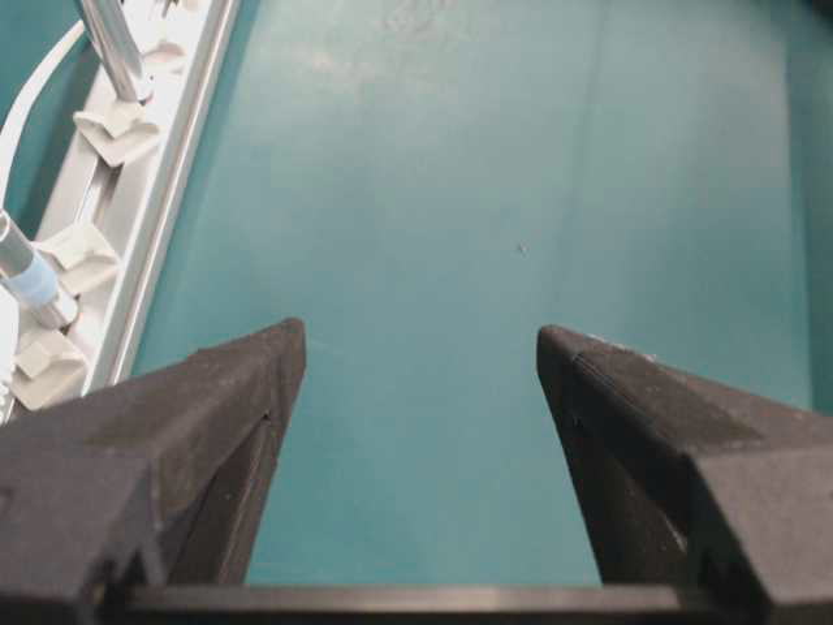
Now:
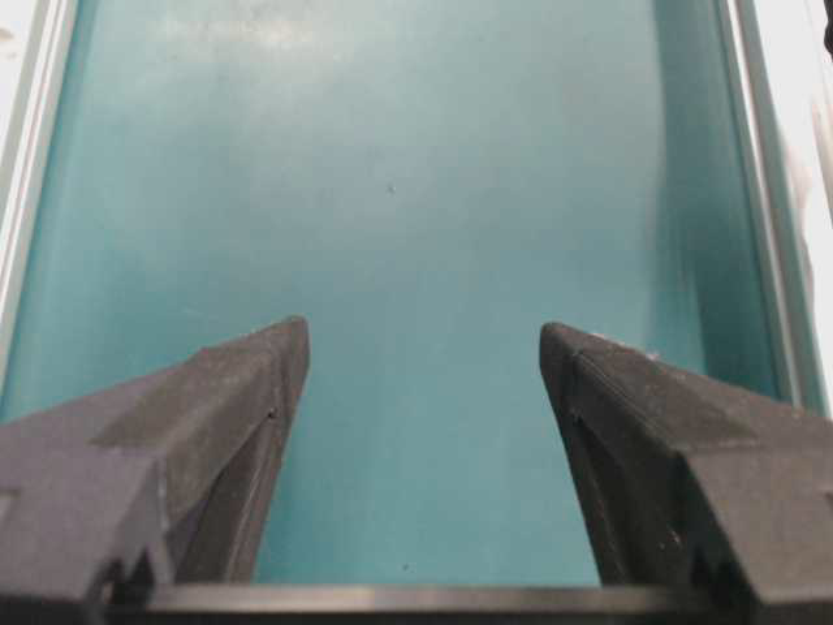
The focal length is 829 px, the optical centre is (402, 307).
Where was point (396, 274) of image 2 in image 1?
[519, 337]
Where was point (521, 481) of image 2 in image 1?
hidden
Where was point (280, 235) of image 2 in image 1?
[409, 282]
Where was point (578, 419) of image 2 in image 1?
on the gripper
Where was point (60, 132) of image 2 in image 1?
[203, 148]
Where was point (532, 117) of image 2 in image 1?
[666, 201]
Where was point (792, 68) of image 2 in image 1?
out of view
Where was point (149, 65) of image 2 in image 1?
[295, 94]
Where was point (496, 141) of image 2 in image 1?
[629, 219]
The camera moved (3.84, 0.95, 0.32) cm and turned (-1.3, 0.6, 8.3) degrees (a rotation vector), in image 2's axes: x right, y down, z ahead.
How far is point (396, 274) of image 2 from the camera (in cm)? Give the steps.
In image 1: (519, 337)
Lens distortion: small
With the camera's turn undone = (519, 337) rotated by (1.3, -0.6, -8.3) degrees = (512, 302)
Shift in x = 512 - 396 = 116 px
Pixels from centre = 512 - 402 = 110 px
Depth = (focal length * move right - pixels from centre * move ahead) / shift = (829 * 3.84 - 110 * 0.32) / 116 = (3183.36 - 35.2) / 116 = 3148.16 / 116 = 27.1 cm
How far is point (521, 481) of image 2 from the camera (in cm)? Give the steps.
In image 1: hidden, so can't triangulate
Estimated depth: about 24.6 cm
